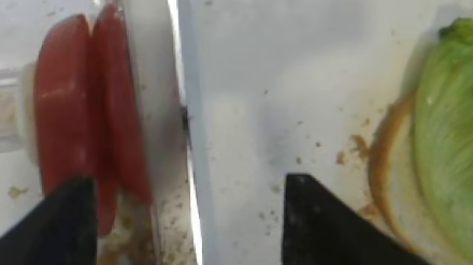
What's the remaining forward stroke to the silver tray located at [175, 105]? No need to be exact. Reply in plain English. The approach depth from the fingertips to the silver tray located at [175, 105] is about 12 cm.
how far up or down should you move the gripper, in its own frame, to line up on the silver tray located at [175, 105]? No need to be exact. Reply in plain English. The gripper's vertical error to the silver tray located at [175, 105], expressed in its own frame, is 3 cm down.
